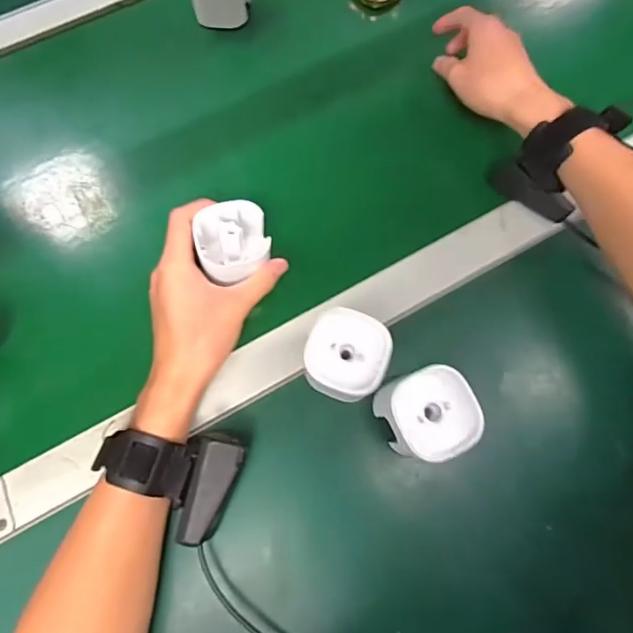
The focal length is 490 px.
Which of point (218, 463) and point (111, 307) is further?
point (111, 307)

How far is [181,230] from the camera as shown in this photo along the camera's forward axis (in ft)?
1.169

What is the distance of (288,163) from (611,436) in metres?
0.374

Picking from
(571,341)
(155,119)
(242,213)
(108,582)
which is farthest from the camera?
(155,119)

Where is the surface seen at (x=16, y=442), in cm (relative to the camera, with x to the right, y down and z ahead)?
(-24.0, 9.8, 40.1)

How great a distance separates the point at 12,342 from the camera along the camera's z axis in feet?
1.368

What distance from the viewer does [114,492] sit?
323mm

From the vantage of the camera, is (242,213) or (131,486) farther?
(242,213)

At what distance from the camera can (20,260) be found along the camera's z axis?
16.91 inches

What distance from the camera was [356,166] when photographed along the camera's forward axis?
49.8cm

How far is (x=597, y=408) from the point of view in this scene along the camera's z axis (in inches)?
15.97

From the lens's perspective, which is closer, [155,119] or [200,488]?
[200,488]

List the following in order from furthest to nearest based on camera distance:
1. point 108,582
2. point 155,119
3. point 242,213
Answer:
1. point 155,119
2. point 242,213
3. point 108,582

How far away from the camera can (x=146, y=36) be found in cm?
48.3

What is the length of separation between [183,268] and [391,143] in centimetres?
26.3

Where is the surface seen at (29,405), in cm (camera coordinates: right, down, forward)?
(-23.7, 7.1, 41.2)

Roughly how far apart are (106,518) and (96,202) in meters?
0.272

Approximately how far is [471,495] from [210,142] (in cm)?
40.7

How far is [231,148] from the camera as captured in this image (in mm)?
491

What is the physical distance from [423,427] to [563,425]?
0.156m

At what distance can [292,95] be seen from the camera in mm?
492

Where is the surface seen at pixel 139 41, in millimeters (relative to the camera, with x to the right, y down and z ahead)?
(-185, -289, 480)

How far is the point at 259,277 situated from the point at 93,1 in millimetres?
408
